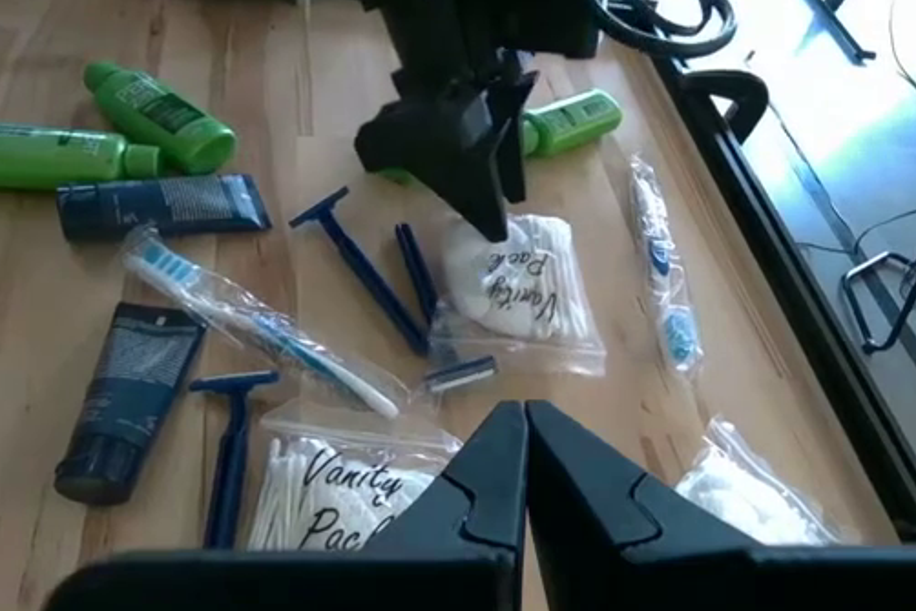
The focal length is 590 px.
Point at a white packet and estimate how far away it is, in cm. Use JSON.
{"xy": [513, 316], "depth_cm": 33.0}
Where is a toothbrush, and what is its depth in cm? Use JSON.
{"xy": [168, 272], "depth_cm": 30.3}
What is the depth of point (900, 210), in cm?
202.2
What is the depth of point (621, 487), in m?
0.070
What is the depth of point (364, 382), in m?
0.300
